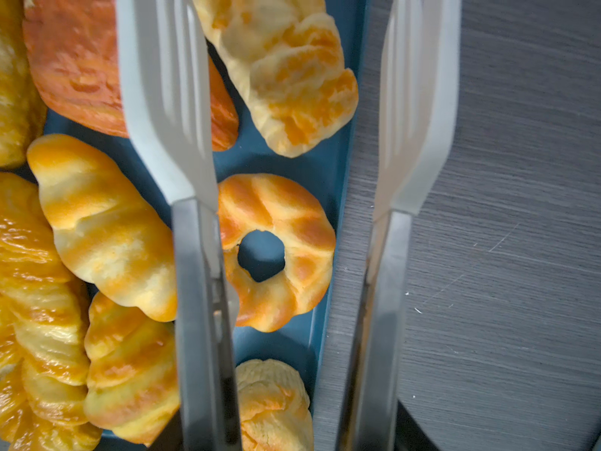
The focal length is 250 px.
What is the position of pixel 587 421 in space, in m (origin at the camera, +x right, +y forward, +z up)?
(0.259, 0.236, -0.165)

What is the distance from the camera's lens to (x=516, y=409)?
232mm

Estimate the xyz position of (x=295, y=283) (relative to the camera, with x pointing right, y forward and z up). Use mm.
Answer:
(-4, 169, -36)

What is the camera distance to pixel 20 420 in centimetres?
18.0

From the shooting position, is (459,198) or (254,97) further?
(459,198)

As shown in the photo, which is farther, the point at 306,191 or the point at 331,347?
the point at 331,347

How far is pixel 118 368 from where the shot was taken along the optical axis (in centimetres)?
16.0

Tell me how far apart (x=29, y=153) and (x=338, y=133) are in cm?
18.6

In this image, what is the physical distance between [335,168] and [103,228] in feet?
0.483

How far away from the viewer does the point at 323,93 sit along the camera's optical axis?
0.416ft

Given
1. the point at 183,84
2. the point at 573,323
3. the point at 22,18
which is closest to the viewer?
the point at 183,84

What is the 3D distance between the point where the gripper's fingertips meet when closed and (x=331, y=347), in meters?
0.132

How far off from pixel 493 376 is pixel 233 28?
0.307 meters

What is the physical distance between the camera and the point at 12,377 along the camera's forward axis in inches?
6.83

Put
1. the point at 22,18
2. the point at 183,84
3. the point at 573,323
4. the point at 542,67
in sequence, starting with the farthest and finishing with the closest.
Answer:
the point at 573,323
the point at 542,67
the point at 22,18
the point at 183,84

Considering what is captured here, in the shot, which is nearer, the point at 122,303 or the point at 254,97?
the point at 254,97

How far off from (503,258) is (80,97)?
290 millimetres

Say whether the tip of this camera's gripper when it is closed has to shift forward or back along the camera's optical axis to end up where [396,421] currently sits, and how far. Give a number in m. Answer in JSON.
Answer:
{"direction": "back", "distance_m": 0.031}

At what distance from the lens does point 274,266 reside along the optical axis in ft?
0.621

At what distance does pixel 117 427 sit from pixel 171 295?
3.43 inches

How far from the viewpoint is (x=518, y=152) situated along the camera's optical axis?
0.182 m

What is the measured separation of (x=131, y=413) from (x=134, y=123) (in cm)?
18.6

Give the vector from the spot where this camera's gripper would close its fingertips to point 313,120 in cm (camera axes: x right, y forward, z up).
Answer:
(1.1, 3.6, 10.2)

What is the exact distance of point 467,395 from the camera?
229mm

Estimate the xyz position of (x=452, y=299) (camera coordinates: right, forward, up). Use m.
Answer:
(0.121, 0.207, -0.056)

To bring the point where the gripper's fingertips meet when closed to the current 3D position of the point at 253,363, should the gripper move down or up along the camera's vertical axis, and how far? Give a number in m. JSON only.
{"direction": "down", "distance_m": 0.052}

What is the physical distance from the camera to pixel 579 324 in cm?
21.4
